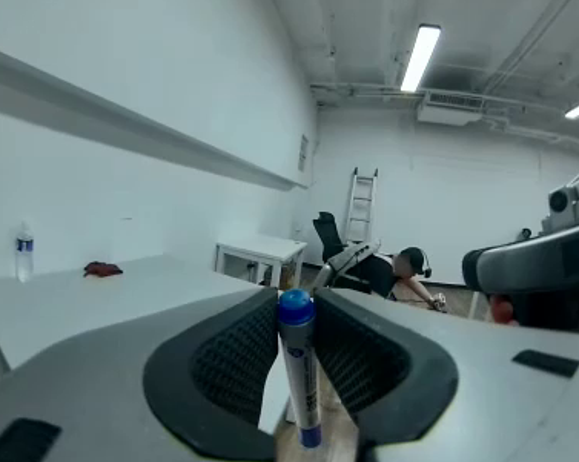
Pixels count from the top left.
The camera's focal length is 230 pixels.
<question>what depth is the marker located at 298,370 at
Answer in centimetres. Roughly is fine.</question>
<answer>12 centimetres</answer>
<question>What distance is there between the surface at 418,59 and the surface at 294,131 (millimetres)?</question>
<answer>1507 millimetres</answer>
